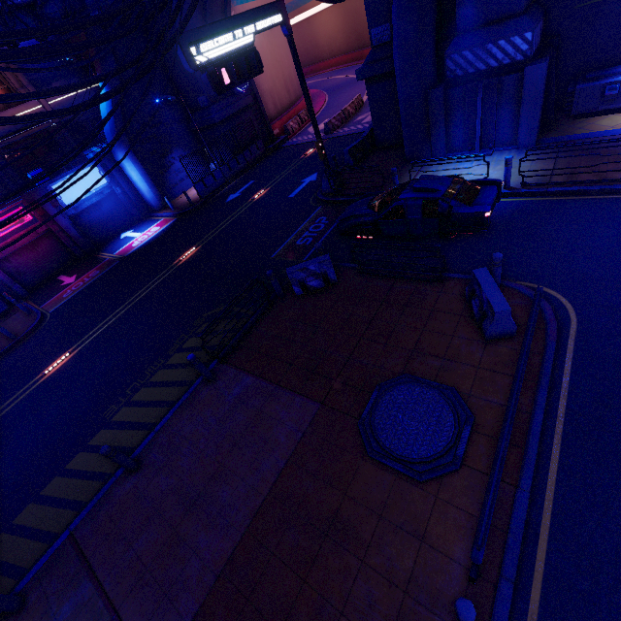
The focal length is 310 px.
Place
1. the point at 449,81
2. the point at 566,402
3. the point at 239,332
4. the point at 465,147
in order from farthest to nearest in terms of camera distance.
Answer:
the point at 465,147 → the point at 449,81 → the point at 239,332 → the point at 566,402

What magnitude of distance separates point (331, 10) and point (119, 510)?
2656 inches

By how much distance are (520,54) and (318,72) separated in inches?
2269

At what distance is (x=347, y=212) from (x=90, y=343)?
12.0 meters

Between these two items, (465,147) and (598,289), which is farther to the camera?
(465,147)

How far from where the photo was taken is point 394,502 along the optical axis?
5344 millimetres

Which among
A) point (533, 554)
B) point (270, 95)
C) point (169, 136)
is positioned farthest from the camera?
point (270, 95)

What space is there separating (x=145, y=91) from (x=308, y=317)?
6.39 m

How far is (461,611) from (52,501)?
9557mm

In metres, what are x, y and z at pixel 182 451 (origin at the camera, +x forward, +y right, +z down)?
(7.50, -3.08, 3.41)

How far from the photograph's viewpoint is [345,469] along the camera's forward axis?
5992 millimetres

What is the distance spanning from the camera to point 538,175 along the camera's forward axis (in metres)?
10.2

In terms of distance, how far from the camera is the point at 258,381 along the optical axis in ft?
27.2

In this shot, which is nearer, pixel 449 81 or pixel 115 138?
pixel 115 138

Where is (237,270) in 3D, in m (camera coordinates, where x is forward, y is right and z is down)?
(13.53, -3.19, -1.75)

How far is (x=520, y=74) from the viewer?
11195mm

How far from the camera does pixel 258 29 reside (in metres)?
10.8

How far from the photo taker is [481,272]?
727 centimetres

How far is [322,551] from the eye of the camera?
5.18 meters

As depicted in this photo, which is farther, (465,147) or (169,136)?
(169,136)

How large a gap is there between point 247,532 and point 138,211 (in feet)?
85.4

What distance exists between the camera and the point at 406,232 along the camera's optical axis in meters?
10.2

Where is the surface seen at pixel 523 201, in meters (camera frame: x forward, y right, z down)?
(10.41, 7.14, -3.66)
